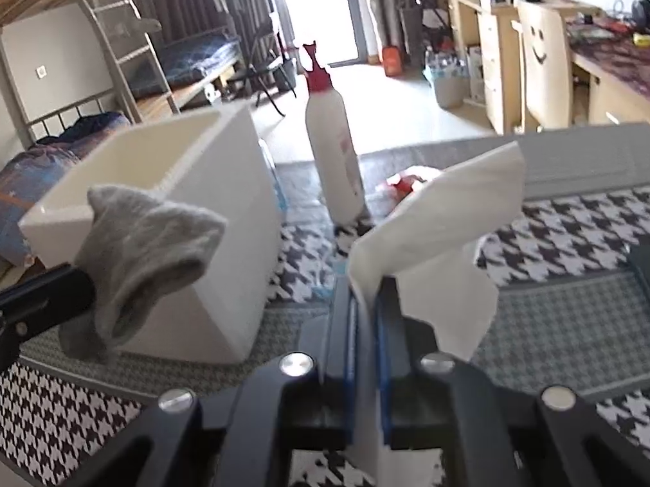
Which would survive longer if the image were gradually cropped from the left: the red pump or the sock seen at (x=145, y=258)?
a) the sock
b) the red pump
b
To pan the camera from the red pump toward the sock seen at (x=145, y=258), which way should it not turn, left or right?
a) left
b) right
b
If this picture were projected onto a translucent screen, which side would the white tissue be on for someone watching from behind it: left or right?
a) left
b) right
a
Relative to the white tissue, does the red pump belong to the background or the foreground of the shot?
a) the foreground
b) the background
b
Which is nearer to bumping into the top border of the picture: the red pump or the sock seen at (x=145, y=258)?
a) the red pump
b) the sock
a
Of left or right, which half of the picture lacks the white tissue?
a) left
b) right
a
